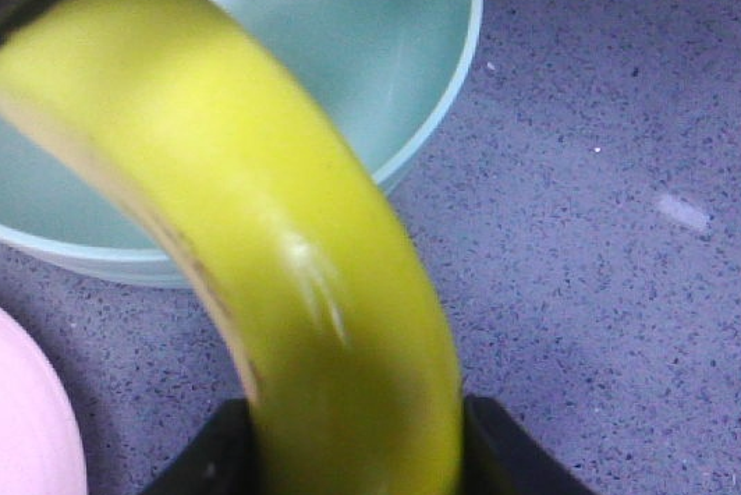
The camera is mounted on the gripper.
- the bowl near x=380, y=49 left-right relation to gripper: right
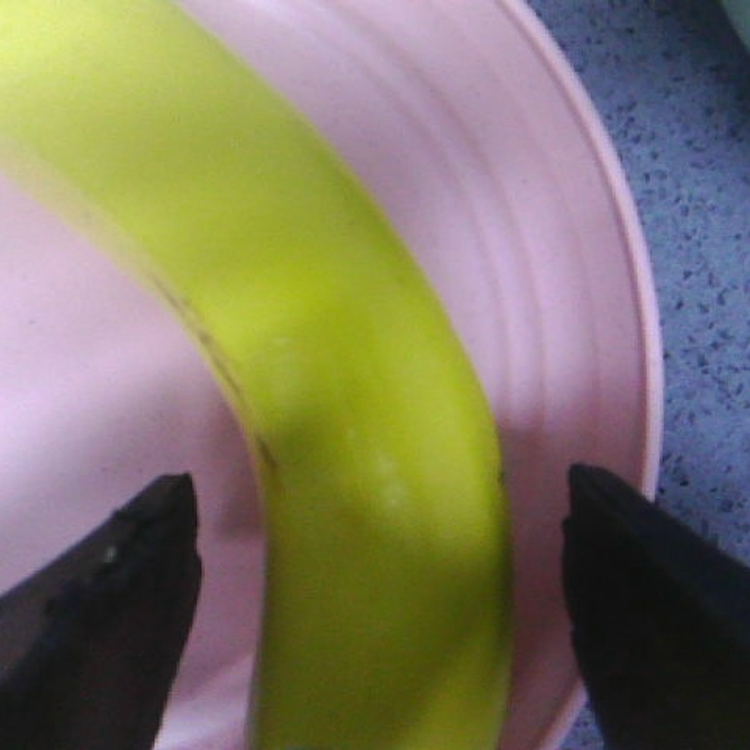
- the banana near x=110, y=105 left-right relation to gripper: left
